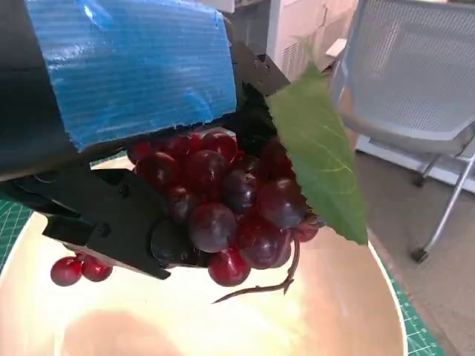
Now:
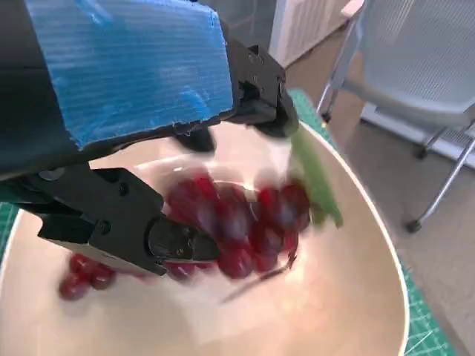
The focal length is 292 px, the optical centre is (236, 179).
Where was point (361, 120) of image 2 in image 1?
[357, 151]
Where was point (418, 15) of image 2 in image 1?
[398, 53]
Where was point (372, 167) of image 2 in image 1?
[371, 197]
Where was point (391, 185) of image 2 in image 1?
[392, 213]
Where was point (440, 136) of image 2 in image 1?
[435, 162]
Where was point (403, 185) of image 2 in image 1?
[404, 213]
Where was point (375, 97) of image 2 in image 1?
[367, 129]
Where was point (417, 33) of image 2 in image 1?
[400, 69]
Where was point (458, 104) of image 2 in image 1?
[447, 132]
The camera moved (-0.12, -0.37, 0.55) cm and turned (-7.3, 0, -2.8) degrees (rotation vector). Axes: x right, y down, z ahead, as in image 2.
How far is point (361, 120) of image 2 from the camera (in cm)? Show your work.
Match in image 1: (357, 151)
Lens distortion: small
Corrected for the turn = (357, 151) rotated by (7.3, 0, 2.8) degrees = (362, 119)
Disparity in x = 362 - 361 = 1 px, too small to triangulate
Depth: about 171.5 cm
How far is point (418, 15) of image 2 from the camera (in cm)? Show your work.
Match in image 1: (398, 53)
Lens distortion: small
Corrected for the turn = (398, 53) rotated by (7.3, 0, 2.8) degrees = (416, 15)
Disparity in x = 416 - 418 = -2 px, too small to triangulate
Depth: about 78.2 cm
